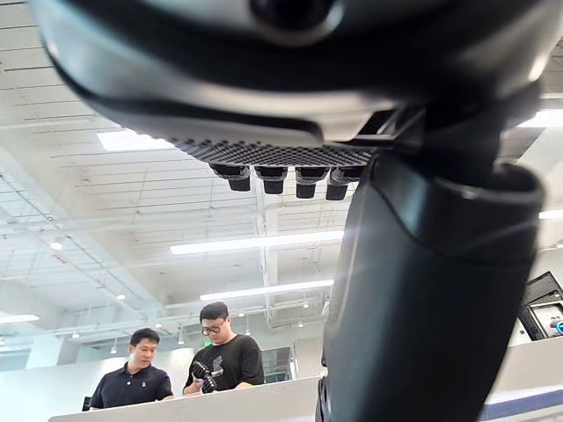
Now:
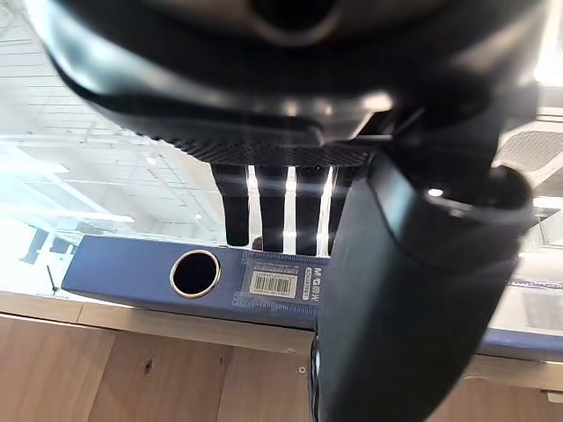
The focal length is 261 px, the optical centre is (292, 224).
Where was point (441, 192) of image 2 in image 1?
moved
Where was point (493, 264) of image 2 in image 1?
on the gripper
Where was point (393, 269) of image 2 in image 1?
on the gripper
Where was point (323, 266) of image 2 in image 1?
out of view
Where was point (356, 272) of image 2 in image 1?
moved
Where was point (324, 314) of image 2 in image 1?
on the gripper
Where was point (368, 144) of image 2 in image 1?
on the gripper
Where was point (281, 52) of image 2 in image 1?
on the gripper
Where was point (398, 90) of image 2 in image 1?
on the gripper
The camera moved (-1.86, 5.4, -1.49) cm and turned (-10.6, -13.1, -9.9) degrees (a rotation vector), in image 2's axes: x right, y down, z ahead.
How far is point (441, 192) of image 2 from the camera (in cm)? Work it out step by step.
Match in image 1: it moved, so can't triangulate
Estimated depth ≈ 4.4 cm
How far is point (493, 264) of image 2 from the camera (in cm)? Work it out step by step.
Match in image 1: it moves with the camera, so can't triangulate
Estimated depth ≈ 4.2 cm
